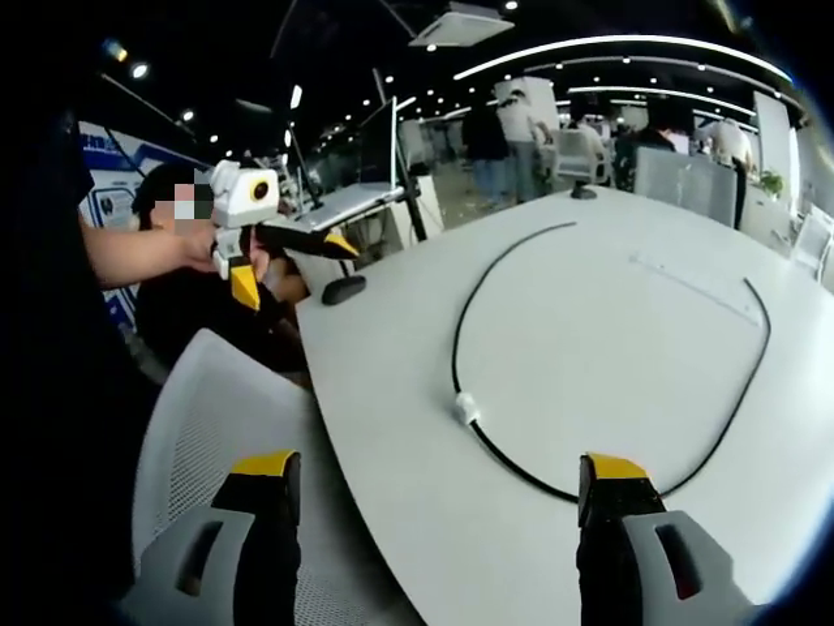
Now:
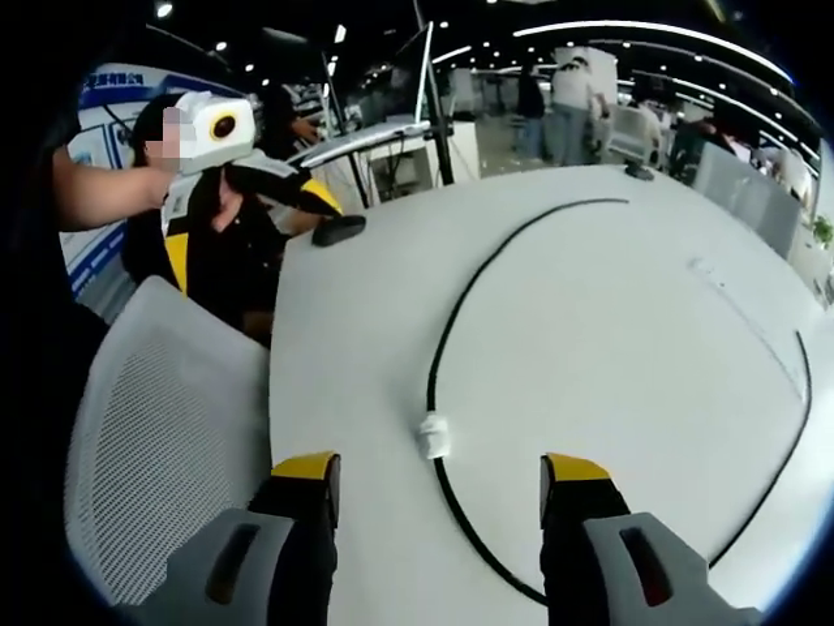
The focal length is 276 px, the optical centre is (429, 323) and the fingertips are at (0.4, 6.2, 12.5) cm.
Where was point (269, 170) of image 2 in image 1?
[293, 228]
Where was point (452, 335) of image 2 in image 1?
[460, 345]
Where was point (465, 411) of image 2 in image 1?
[485, 392]
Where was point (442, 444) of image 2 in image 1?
[473, 411]
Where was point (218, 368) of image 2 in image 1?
[273, 405]
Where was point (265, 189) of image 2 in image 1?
[291, 244]
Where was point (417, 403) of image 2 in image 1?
[446, 390]
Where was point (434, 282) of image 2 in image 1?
[434, 314]
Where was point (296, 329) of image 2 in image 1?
[332, 366]
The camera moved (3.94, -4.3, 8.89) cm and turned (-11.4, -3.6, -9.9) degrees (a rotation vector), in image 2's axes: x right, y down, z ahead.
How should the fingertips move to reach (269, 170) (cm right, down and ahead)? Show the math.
Same point in image 1: (293, 228)
Lens distortion: too large to triangulate
Estimated depth ≈ 19.9 cm
Right of the camera ≈ -15.2 cm
Down from the camera ≈ -14.5 cm
From the fingertips = (right, down, depth) − fingertips = (-15.2, -14.5, 19.9) − (0.4, 6.2, 12.5) = (-15.6, -20.7, 7.4) cm
Is that point where the fingertips would close? no
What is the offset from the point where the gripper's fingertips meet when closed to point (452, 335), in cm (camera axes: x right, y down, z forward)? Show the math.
Same point in image 1: (460, 345)
Lens distortion: small
Corrected for the turn = (460, 345) rotated by (11.4, 3.6, 9.9) degrees = (478, 297)
Shift in y = 297 − 335 = -38 px
Pixels from centre = 297 − 323 = -26 px
Depth = (focal length × move down − pixels from centre × move ahead) / shift = (276 × (-4.3) − (-26) × 8.89) / (-38) = (-1186.8 − (-231.14)) / (-38) = -955.66 / (-38) = 25.1 cm
Right of the camera = (x − centre x) × depth / focal length = (452 − 429) × 25.1 / 276 = 2.1 cm
Down from the camera = (y − centre y) × depth / focal length = (335 − 323) × 25.1 / 276 = 1.1 cm
From the fingertips = (right, down, depth) − fingertips = (2.1, 1.1, 25.1) − (0.4, 6.2, 12.5) = (1.7, -5.1, 12.6) cm
Is that point where the fingertips would close? no
